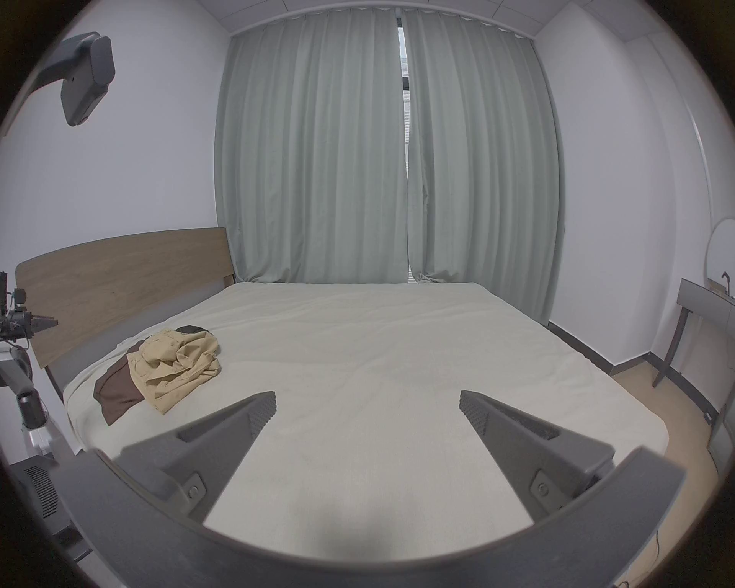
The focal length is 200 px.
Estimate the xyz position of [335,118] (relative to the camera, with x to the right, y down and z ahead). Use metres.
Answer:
(-0.220, -1.245, 1.113)

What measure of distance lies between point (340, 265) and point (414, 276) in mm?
555

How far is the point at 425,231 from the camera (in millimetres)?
1361

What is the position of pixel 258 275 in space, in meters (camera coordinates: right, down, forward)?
(-0.883, -0.160, 1.498)

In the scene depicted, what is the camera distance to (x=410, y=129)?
1.120 m

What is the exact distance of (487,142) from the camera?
107.3cm

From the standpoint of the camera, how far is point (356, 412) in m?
0.394

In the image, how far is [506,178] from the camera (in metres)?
1.140

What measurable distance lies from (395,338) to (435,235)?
0.926 meters

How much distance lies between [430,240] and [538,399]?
1205 mm

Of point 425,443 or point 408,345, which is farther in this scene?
point 408,345

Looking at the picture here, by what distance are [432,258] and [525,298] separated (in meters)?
0.909

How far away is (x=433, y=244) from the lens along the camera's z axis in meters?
1.361

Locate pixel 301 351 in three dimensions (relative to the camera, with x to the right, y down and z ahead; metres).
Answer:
(-0.217, 0.186, 0.622)

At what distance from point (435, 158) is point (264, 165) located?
1.228m

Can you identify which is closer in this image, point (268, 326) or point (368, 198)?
point (268, 326)

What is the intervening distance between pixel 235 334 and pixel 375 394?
24.49 inches

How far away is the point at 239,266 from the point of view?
4.821 feet

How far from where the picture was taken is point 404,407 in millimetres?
402

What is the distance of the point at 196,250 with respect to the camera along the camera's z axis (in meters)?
1.074

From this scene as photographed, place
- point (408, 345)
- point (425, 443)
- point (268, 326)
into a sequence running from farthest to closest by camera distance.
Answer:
point (268, 326) > point (408, 345) > point (425, 443)

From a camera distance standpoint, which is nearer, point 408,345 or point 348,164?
point 408,345

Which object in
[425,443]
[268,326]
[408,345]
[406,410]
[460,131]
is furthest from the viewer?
[460,131]
